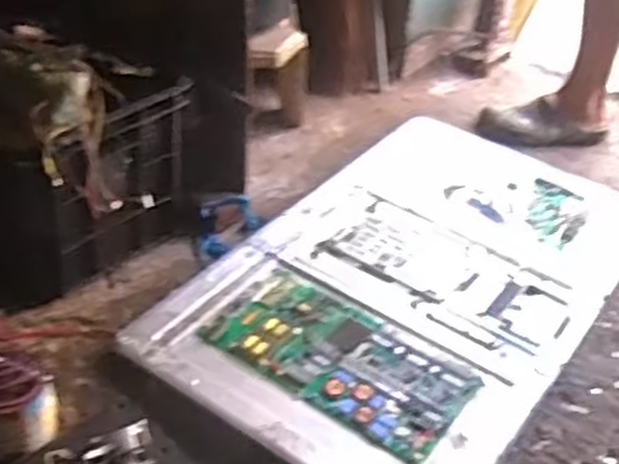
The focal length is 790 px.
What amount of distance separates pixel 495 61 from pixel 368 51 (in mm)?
390

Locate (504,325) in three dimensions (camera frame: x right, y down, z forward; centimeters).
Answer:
(31.3, 15.0, 128.6)

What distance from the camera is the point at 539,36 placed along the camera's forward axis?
7.241 feet

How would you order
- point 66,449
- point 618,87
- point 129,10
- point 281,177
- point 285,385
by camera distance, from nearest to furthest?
point 66,449 → point 285,385 → point 129,10 → point 281,177 → point 618,87

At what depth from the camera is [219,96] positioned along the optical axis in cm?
136.3

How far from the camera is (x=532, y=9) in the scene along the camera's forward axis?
2.197m

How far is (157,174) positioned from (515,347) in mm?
639

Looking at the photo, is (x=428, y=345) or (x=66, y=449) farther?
(x=428, y=345)

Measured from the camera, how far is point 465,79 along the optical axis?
6.609 ft

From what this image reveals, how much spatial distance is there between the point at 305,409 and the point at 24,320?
1.537ft

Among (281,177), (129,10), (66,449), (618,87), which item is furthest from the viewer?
(618,87)

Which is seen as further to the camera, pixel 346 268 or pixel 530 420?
pixel 346 268

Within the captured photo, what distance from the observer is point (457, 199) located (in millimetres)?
1543

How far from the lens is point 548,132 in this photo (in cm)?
176.6

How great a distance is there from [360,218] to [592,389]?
50.0cm

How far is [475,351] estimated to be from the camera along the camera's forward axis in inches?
48.27

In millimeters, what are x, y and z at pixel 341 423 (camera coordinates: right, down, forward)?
(44, 264, 1092)

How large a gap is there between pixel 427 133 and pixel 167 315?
0.787 metres

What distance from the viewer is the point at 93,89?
1.162m

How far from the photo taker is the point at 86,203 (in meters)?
1.151

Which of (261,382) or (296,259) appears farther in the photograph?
(296,259)

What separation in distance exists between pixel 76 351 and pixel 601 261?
3.039 feet

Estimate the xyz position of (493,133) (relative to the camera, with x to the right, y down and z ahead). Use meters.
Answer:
(0.405, -0.216, 1.762)
